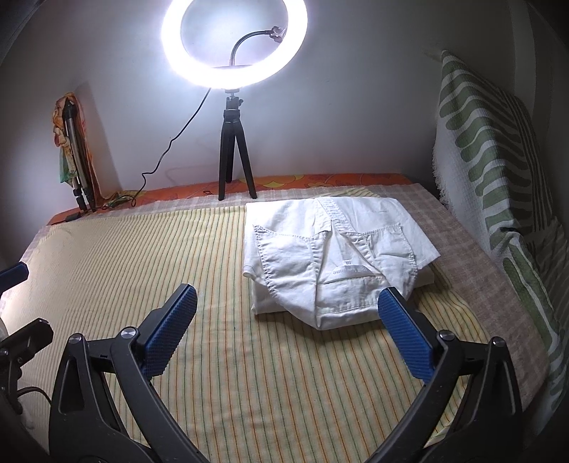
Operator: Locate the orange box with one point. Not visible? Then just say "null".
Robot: null
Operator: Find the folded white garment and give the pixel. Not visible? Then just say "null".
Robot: x=320, y=249
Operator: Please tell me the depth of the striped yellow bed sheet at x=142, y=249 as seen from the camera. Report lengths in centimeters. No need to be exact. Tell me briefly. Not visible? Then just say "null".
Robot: Roughly 33 centimeters.
